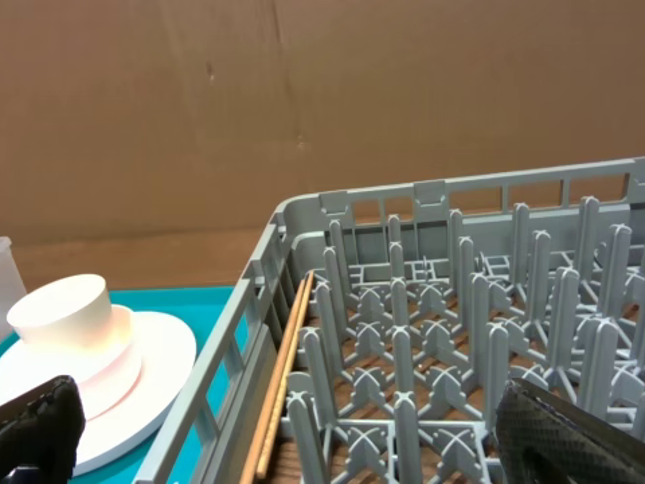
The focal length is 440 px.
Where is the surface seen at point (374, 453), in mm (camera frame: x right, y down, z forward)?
(30, 126, 262)

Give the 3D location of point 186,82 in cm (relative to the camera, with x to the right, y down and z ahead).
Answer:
(-19.0, -22.1, 59.0)

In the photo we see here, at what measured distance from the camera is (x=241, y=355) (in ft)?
0.951

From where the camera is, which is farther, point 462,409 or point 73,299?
point 73,299

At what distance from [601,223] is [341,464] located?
1.054 ft

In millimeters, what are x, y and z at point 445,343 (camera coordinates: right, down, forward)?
(94, 79, 346)

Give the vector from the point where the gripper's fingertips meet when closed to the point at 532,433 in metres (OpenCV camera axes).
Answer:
(0.047, 0.002, -0.009)

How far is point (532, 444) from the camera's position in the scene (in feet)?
0.280

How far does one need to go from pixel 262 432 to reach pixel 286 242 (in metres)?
0.198

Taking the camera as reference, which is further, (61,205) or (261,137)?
(61,205)

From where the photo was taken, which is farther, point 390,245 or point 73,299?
point 390,245

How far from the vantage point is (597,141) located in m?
0.544

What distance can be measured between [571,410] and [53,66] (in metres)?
0.751

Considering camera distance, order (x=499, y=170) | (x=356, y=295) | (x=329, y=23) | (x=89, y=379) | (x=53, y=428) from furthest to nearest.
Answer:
(x=499, y=170), (x=329, y=23), (x=356, y=295), (x=89, y=379), (x=53, y=428)

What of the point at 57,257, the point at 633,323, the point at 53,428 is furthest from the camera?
the point at 57,257

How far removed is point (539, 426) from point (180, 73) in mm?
615

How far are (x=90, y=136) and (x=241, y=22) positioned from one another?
30.4 centimetres

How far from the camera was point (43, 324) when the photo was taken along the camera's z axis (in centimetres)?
31.5

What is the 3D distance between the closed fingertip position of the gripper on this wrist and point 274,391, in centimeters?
23.5

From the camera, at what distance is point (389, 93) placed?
556mm

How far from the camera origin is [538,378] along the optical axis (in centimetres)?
29.2

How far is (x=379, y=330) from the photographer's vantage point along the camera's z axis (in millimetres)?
373

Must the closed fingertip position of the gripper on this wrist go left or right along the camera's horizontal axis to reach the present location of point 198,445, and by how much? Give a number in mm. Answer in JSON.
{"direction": "left", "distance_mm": 83}

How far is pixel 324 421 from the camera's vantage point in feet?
0.955

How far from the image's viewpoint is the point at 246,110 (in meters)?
0.595

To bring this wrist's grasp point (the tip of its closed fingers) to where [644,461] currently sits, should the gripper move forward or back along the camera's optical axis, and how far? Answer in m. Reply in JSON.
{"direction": "back", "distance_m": 0.031}

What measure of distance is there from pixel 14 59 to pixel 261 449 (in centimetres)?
68.4
